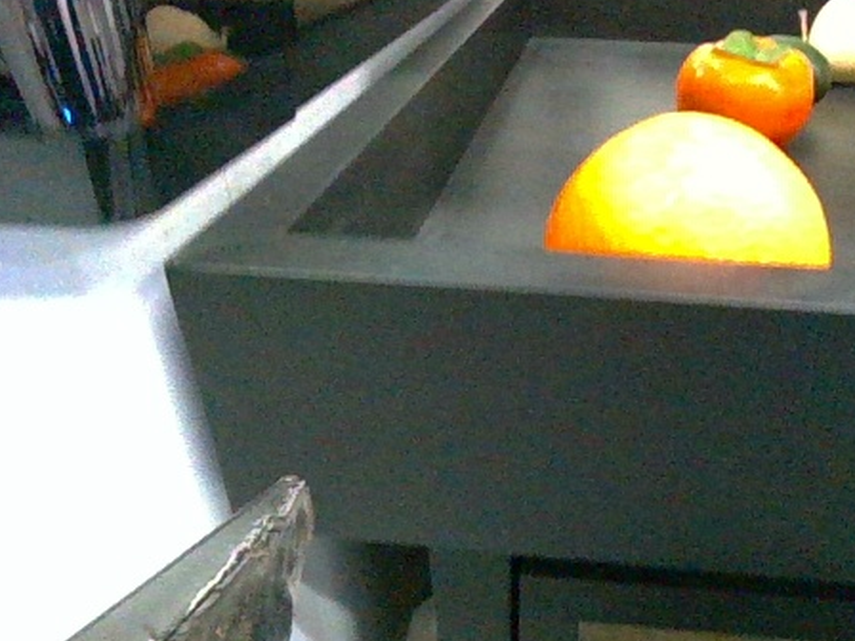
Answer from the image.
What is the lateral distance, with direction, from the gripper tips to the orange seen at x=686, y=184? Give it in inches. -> 1.4 right
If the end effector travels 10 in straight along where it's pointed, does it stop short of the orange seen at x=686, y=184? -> No.
